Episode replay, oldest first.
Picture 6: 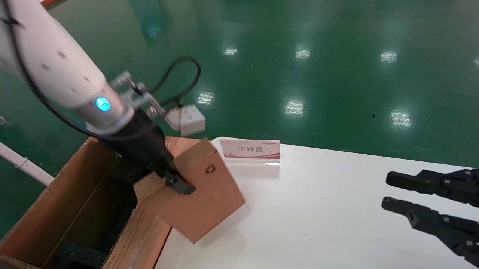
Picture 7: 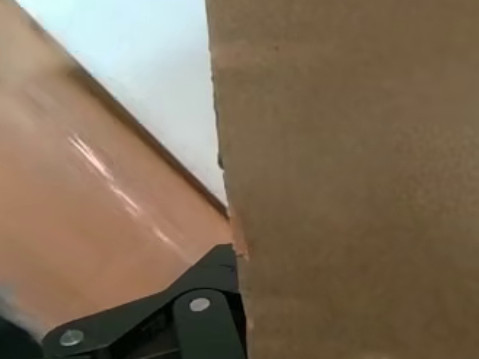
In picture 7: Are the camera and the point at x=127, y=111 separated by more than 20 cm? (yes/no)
Yes.
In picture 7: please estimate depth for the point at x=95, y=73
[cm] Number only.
42
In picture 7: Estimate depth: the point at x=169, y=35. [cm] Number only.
41
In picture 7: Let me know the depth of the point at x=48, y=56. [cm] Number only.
42
